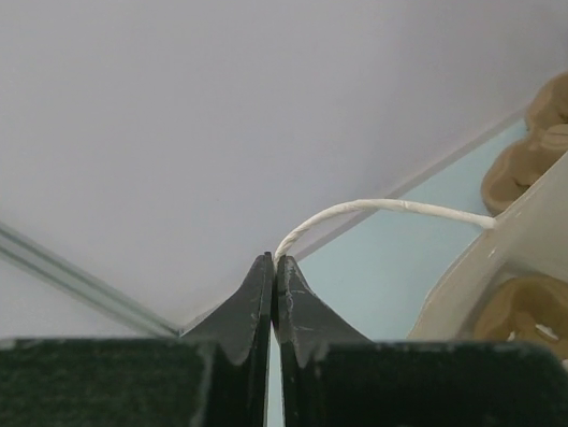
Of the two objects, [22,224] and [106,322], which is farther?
[106,322]

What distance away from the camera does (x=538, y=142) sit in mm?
473

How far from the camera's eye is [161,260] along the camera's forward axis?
27.02 inches

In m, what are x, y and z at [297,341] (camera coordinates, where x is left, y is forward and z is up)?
(-0.002, 0.074, -0.023)

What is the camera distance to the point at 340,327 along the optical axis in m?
0.083

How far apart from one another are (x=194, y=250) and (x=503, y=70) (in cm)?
52.3

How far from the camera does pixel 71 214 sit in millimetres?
603

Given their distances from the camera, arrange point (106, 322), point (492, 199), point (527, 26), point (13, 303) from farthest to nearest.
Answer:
point (106, 322)
point (13, 303)
point (527, 26)
point (492, 199)

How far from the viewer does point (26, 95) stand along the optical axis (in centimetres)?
48.9

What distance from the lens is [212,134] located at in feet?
1.835

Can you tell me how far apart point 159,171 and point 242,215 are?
0.143m

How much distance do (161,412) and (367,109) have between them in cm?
57.8

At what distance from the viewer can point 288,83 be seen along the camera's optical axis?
532 millimetres

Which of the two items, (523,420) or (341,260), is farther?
(341,260)

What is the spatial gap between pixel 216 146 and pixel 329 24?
212mm

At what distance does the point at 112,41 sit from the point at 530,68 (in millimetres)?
543

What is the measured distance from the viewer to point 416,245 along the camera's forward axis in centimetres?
56.4

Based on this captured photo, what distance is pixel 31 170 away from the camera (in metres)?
0.549

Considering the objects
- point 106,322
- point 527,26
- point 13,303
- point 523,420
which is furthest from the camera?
point 106,322

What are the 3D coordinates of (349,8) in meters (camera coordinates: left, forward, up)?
(-0.076, 0.487, 0.239)

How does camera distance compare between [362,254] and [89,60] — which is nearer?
[89,60]

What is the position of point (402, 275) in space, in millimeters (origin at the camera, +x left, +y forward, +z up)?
(-154, 549, -81)

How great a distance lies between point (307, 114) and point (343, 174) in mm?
117
